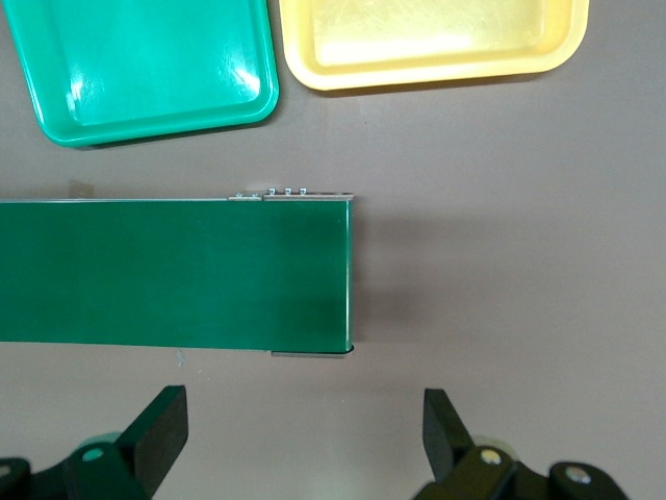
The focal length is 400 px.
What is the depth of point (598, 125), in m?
0.385
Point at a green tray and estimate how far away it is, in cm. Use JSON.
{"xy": [119, 70], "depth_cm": 41.0}
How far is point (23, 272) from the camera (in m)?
0.398
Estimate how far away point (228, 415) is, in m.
0.507
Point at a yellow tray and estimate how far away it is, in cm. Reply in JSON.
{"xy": [343, 44], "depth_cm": 38.5}
